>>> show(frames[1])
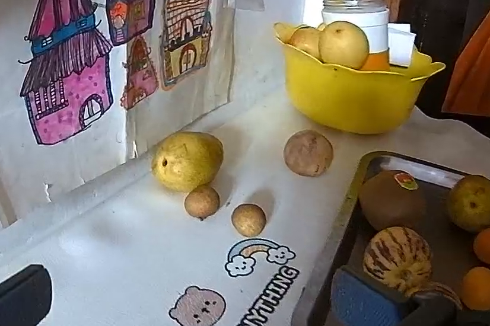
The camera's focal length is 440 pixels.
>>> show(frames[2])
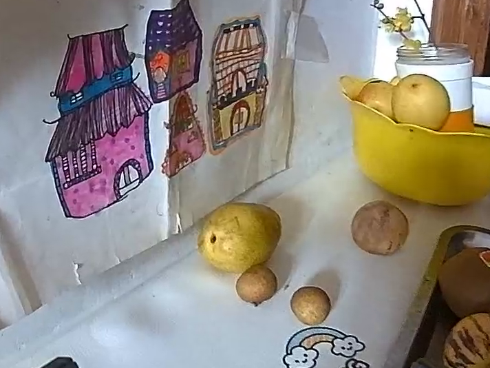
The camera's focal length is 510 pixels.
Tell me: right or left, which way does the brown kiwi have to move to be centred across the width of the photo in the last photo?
left

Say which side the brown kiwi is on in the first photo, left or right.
right

